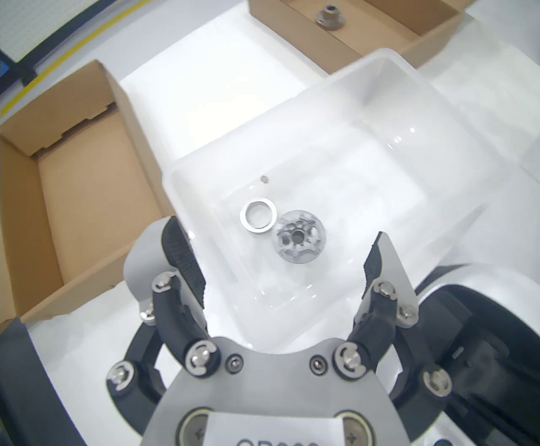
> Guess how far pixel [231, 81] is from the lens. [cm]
34 centimeters
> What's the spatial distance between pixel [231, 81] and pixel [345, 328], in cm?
41 centimeters
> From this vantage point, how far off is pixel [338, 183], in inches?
11 inches
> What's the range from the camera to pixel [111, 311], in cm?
27 centimeters
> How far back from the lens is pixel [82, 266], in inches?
11 inches
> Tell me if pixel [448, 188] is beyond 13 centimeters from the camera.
yes
